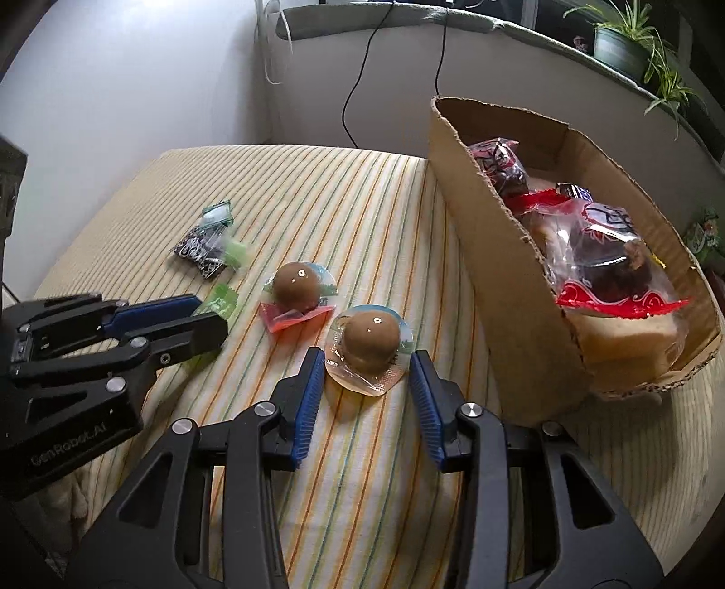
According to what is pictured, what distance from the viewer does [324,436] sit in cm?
10.3

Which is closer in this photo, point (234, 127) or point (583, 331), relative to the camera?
point (583, 331)

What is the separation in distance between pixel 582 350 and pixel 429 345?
0.077m

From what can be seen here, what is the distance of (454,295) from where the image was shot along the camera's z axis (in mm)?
149

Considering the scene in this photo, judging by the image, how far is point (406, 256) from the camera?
16.6cm

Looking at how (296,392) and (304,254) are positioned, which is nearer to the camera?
(296,392)

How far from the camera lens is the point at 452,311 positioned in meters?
0.142

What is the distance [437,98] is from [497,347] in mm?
204

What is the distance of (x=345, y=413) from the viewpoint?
4.34 inches

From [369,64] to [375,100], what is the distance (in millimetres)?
77

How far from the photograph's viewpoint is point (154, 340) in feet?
0.299

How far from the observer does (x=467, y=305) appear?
0.475ft

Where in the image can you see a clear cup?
(368,351)

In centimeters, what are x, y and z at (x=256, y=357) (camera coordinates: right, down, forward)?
(-5.2, 3.4, 12.5)

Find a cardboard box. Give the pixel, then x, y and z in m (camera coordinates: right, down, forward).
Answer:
(508, 254), at (0.058, -0.013, 0.101)

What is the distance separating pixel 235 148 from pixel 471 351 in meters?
0.305

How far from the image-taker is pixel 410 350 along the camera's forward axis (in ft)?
0.407

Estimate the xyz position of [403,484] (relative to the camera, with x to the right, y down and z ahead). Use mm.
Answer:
(16, 79, 90)

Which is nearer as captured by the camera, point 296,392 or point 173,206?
point 296,392
